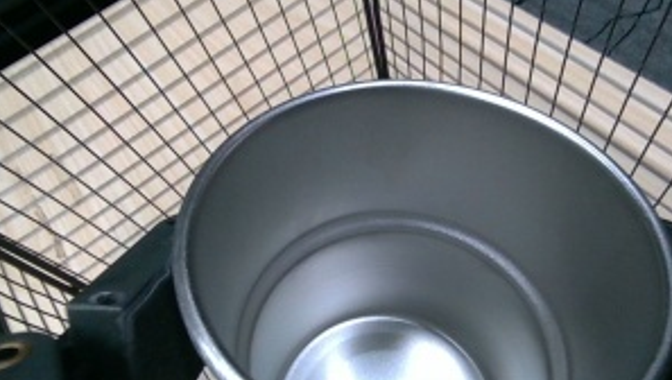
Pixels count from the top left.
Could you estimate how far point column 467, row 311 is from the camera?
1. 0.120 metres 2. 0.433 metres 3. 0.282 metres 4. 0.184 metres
1. 0.120 metres

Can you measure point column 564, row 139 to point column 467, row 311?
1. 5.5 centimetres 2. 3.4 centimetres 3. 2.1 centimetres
1. 5.5 centimetres

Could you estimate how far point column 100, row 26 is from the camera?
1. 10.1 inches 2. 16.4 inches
2. 16.4 inches

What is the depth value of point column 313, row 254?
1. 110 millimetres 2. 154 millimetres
1. 110 millimetres

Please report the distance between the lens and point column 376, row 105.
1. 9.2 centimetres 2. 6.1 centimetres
1. 9.2 centimetres

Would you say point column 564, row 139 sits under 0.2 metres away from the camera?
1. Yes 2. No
1. Yes

